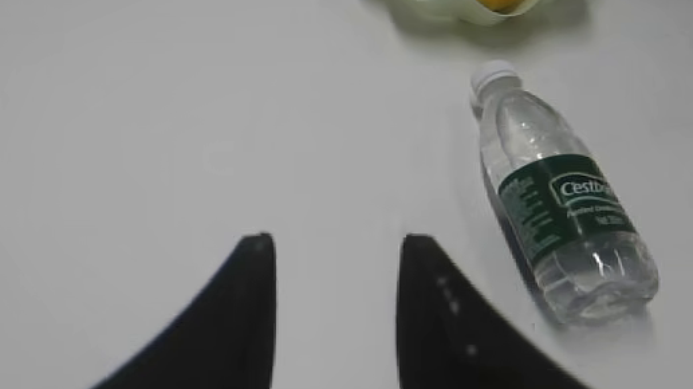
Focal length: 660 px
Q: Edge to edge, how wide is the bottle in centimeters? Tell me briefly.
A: Close to 5.8 cm.
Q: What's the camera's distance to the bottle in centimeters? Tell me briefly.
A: Looks like 34.0 cm.
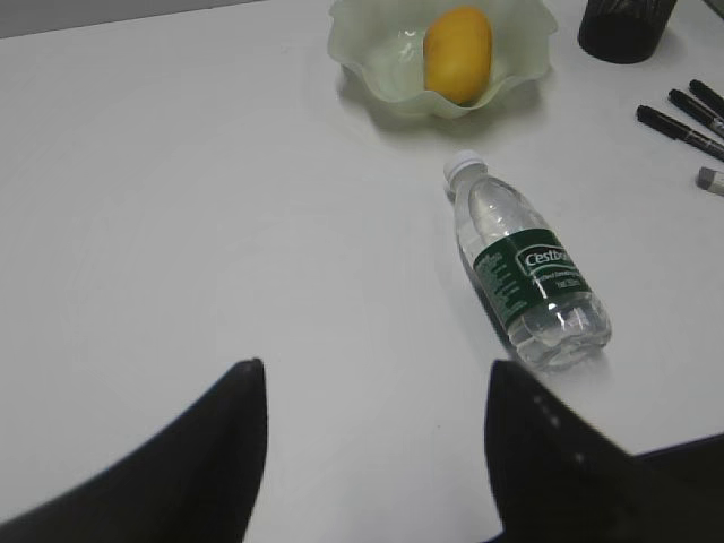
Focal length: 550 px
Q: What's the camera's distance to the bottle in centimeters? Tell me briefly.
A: Looks like 33.7 cm.
